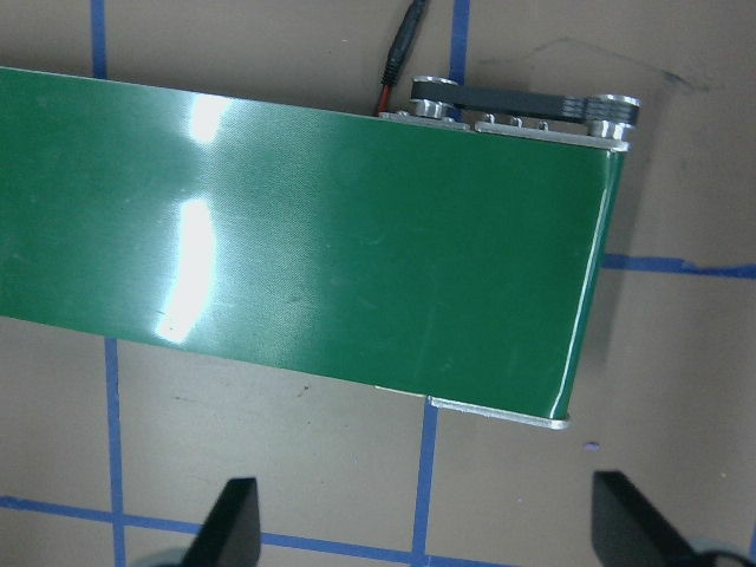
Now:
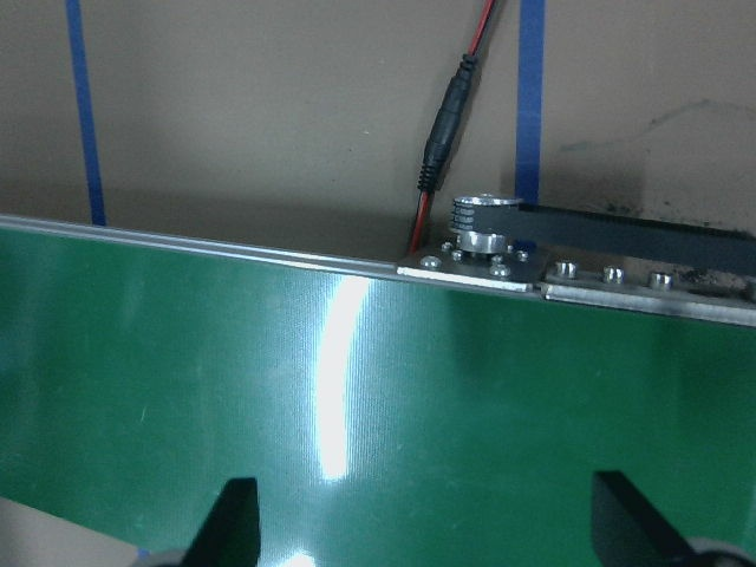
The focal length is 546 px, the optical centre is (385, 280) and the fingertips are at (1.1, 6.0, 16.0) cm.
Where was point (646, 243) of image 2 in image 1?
[535, 104]
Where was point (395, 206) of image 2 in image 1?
[361, 96]
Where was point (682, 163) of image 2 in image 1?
[552, 76]
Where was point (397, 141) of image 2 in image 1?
[366, 49]
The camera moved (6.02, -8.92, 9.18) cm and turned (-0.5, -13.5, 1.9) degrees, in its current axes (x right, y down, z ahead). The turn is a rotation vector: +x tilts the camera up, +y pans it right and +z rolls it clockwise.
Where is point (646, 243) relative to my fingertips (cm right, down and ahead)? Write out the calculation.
Match in image 1: (535, 104)
Lens distortion: small
Corrected for the turn = (535, 104) rotated by (0.5, 13.5, -1.9) degrees = (680, 73)
Shift in y = 73 - 243 = -170 px
Pixels from centre = 73 - 280 = -207 px
Depth = (focal length × move down - pixels from centre × move ahead) / shift = (546 × (-8.92) - (-207) × 9.18) / (-170) = (-4870.32 - (-1900.26)) / (-170) = -2970.06 / (-170) = 17.5 cm
Right of the camera = (x - centre x) × depth / focal length = (646 - 385) × 17.5 / 546 = 8.4 cm
Down from the camera = (y - centre y) × depth / focal length = (243 - 280) × 17.5 / 546 = -1.2 cm
From the fingertips = (right, down, depth) - fingertips = (8.4, -1.2, 17.5) - (1.1, 6.0, 16.0) = (7.3, -7.2, 1.5) cm
If I closed now, would that point be between the fingertips? no
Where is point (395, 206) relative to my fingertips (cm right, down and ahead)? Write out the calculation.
Match in image 1: (361, 96)
Lens distortion: small
Corrected for the turn = (361, 96) rotated by (0.5, 13.5, -1.9) degrees = (485, 86)
Shift in y = 86 - 206 = -120 px
Pixels from centre = 86 - 280 = -194 px
Depth = (focal length × move down - pixels from centre × move ahead) / shift = (546 × (-8.92) - (-194) × 9.18) / (-120) = (-4870.32 - (-1780.92)) / (-120) = -3089.4 / (-120) = 25.7 cm
Right of the camera = (x - centre x) × depth / focal length = (395 - 385) × 25.7 / 546 = 0.5 cm
Down from the camera = (y - centre y) × depth / focal length = (206 - 280) × 25.7 / 546 = -3.5 cm
From the fingertips = (right, down, depth) - fingertips = (0.5, -3.5, 25.7) - (1.1, 6.0, 16.0) = (-0.6, -9.5, 9.7) cm
If I closed now, would that point be between the fingertips? no
